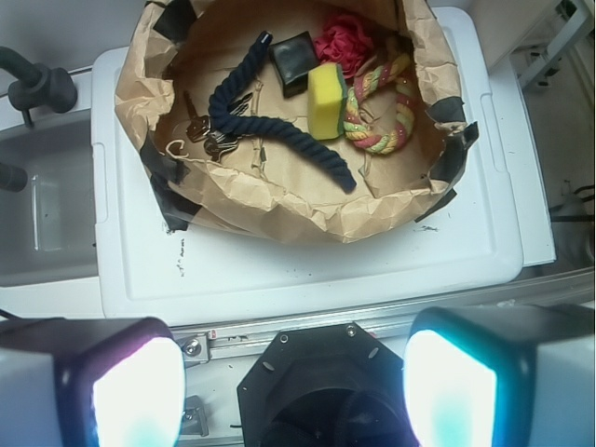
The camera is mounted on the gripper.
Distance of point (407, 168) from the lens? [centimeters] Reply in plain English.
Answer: From the viewpoint of this photo, point (407, 168) is 29.7 centimeters away.
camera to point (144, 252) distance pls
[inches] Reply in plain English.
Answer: The distance from the camera to point (144, 252) is 12.2 inches.
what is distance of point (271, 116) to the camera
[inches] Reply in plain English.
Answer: The distance between the lens and point (271, 116) is 12.2 inches.
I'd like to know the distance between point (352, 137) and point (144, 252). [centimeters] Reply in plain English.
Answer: The 3D distance between point (352, 137) and point (144, 252) comes to 23.6 centimeters.
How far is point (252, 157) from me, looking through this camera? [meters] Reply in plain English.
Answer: From the viewpoint of this photo, point (252, 157) is 0.303 meters away.
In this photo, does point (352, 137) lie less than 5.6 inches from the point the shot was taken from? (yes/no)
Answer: no
